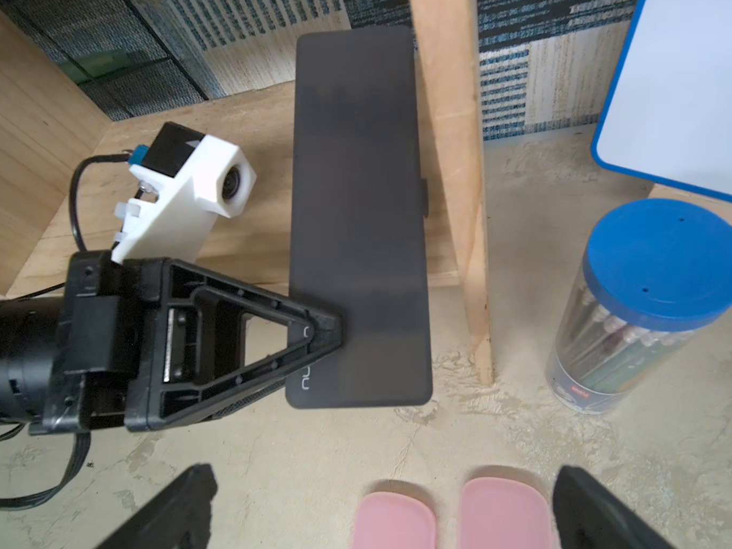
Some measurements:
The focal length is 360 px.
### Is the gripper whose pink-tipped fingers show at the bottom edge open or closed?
It looks at least partly open, with a gap between the two pink fingertips.

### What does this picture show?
A wrist-camera view looks down on a pale surface with a dark flat case by a wooden frame, a black robotic gripper with a small white-housed camera behind it, a clear tub of pencil-like sticks with a blue lid, and a blue-edged white panel.

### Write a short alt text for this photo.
A robot workspace with a dark rectangular case, a blue-lidded container and a black robotic gripper.

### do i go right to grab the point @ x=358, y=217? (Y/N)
N

